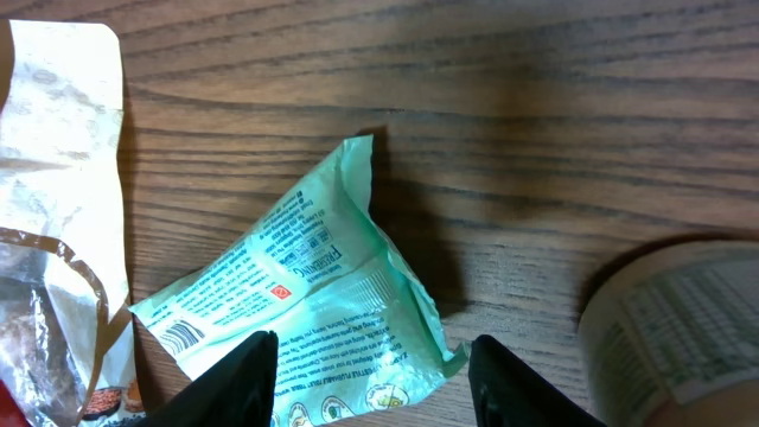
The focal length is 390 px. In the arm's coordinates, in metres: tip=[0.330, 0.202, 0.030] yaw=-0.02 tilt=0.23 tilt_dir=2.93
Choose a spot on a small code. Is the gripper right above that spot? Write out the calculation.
Small code: pixel (183, 336)
Going straight down, the gripper lands at: (386, 319)
Offset right in the picture ≈ -0.080 m
Offset up in the picture ≈ -0.030 m
Picture right, in the arm's axes = (cos(yaw), sin(yaw)) = (cos(-0.02), sin(-0.02)) = (1.000, -0.020)
Picture up, in the arm's axes = (-sin(yaw), cos(yaw)) = (0.020, 1.000)
Move = offset right × picture right + offset up × picture up = -0.080 × (1.000, -0.020) + (-0.030) × (0.020, 1.000) = (-0.081, -0.028) m
New position = tip + move = (0.330, 0.202) + (-0.081, -0.028) = (0.249, 0.174) m
Distance to move = √((-0.081)² + (-0.028)²) = 0.086 m
Lined up (within 0.02 m)? 0.086 ≥ 0.02, so no
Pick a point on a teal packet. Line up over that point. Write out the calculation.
Teal packet: pixel (312, 280)
Going straight down, the gripper lands at: (386, 319)
Offset right in the picture ≈ -0.024 m
Offset up in the picture ≈ 0.007 m
Picture right, in the arm's axes = (cos(yaw), sin(yaw)) = (cos(-0.02), sin(-0.02)) = (1.000, -0.020)
Picture up, in the arm's axes = (-sin(yaw), cos(yaw)) = (0.020, 1.000)
Move = offset right × picture right + offset up × picture up = -0.024 × (1.000, -0.020) + 0.007 × (0.020, 1.000) = (-0.024, 0.007) m
New position = tip + move = (0.330, 0.202) + (-0.024, 0.007) = (0.306, 0.209) m
Distance to move = √((-0.024)² + 0.007²) = 0.025 m
Lined up before moving (within 0.02 m)? 0.025 ≥ 0.02, so no
